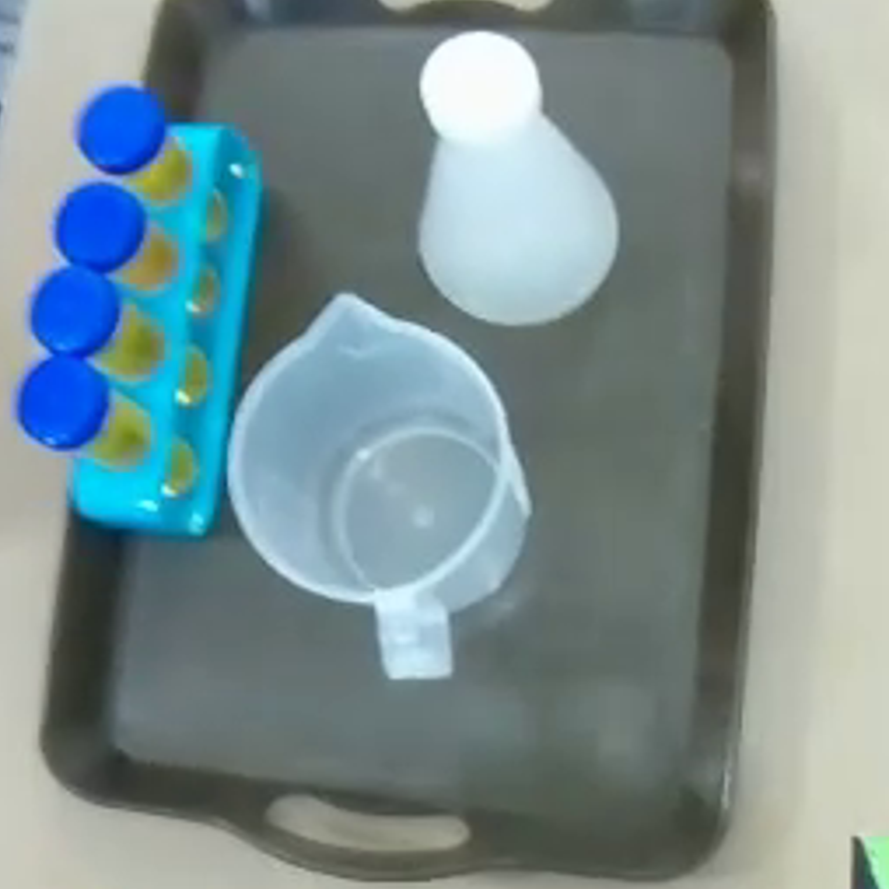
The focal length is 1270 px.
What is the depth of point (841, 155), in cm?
52.1
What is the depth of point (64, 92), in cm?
60.3
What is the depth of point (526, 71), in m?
0.402
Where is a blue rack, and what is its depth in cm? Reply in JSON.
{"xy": [106, 495], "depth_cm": 50.3}
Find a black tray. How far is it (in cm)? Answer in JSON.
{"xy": [215, 694], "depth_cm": 53.8}
